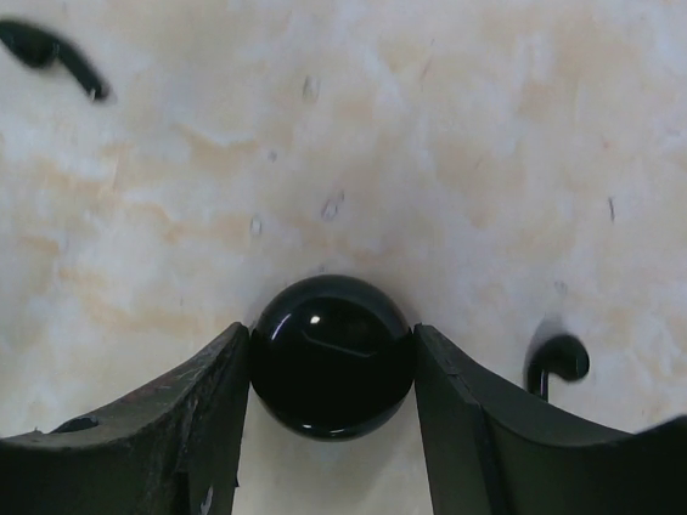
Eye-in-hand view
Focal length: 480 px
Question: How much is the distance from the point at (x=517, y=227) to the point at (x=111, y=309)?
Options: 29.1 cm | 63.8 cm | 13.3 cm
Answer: 13.3 cm

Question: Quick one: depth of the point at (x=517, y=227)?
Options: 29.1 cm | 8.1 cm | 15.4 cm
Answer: 15.4 cm

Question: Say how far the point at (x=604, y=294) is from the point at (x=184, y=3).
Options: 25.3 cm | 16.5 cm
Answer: 16.5 cm

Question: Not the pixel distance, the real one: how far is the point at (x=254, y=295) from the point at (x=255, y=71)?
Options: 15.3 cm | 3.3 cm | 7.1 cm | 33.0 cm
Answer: 7.1 cm

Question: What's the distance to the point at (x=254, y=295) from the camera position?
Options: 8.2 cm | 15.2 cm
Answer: 15.2 cm

